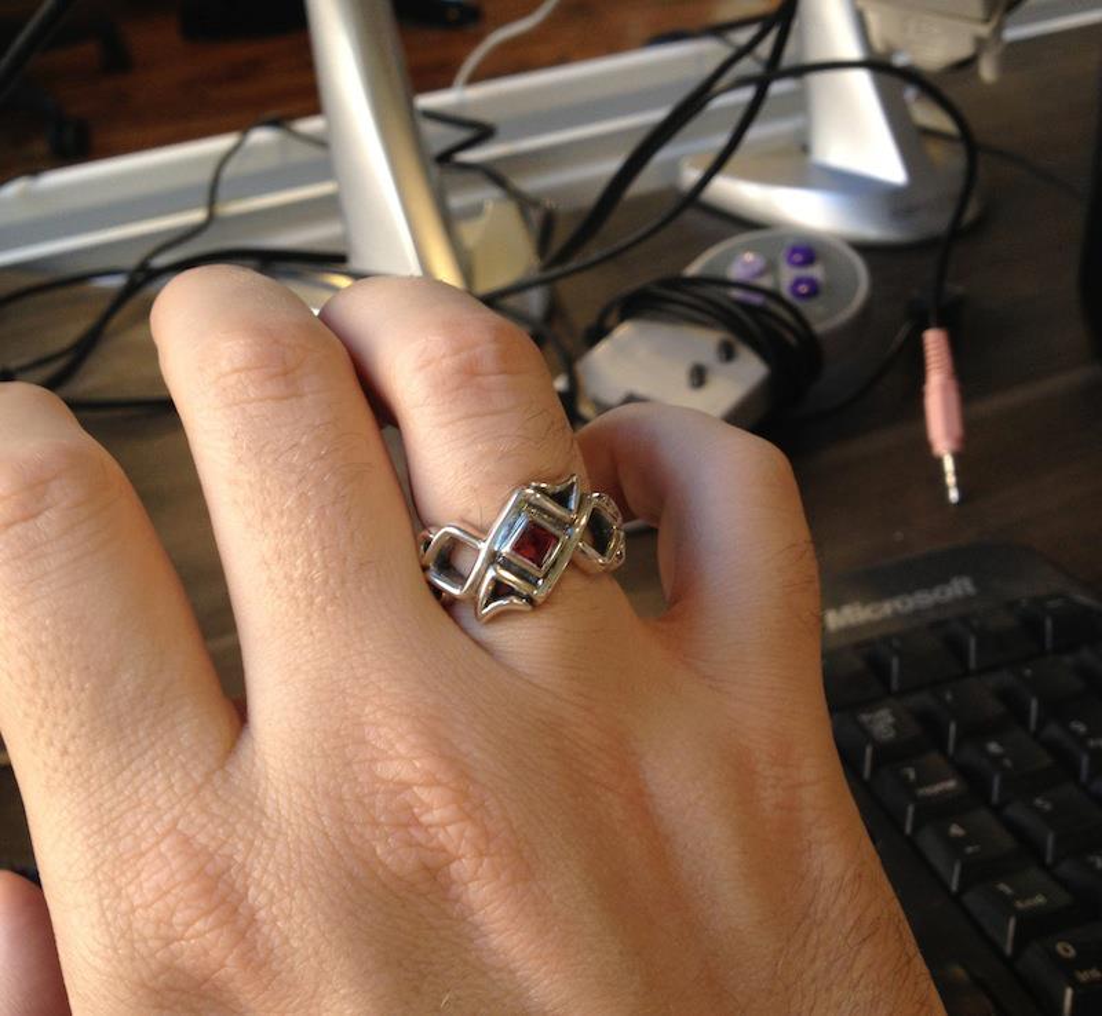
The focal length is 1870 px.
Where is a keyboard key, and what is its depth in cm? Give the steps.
Location: (1021, 909)
Edge pixels: (966, 909), (1079, 907)
Size in pixels = √((1079 - 966)² + (909 - 907)²) = 113 px
True size ≈ 1.9 cm
Distance = focal length · true size / size in pixels = 1870 · 1.9 / 113 = 31.4 cm
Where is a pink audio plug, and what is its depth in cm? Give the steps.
Location: (942, 406)
Edge pixels: (934, 328), (953, 503)
Size in pixels = √((953 - 934)² + (503 - 328)²) = 176 px
True size ≈ 3.8 cm
Distance = focal length · true size / size in pixels = 1870 · 3.8 / 176 = 40.4 cm
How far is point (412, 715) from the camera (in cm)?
28.0
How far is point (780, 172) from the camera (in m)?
0.492
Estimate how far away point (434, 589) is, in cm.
29.0
